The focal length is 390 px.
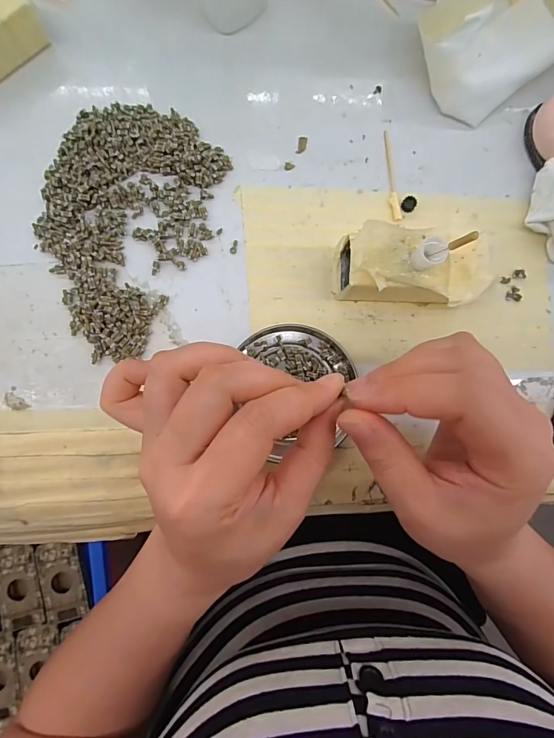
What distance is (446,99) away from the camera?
245 millimetres

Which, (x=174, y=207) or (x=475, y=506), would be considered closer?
(x=475, y=506)

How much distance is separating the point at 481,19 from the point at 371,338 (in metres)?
0.190

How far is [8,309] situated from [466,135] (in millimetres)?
306

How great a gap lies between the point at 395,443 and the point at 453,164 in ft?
0.657

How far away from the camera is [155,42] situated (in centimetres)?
24.5

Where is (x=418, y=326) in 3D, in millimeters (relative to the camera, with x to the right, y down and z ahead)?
(89, -27, 242)

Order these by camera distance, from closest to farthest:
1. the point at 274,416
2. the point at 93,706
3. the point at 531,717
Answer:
1. the point at 274,416
2. the point at 531,717
3. the point at 93,706

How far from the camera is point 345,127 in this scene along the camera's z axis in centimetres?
24.8

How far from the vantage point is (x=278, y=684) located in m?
0.201

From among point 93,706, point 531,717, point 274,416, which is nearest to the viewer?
point 274,416

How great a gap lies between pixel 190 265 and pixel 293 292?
6.5cm

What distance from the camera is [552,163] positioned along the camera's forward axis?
0.241m

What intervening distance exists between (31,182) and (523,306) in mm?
313

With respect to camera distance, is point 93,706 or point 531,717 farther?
point 93,706

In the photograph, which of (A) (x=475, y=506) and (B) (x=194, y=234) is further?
(B) (x=194, y=234)

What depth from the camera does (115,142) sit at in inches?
9.09

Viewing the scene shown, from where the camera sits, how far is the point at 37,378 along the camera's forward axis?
224mm

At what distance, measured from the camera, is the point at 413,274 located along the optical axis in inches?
8.28

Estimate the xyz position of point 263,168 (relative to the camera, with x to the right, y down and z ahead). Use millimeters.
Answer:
(-9, -126, 242)

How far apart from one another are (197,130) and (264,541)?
23.7 cm

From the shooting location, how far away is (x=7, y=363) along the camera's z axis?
22.3cm

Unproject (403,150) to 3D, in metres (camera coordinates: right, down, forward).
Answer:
(0.082, -0.141, 0.250)
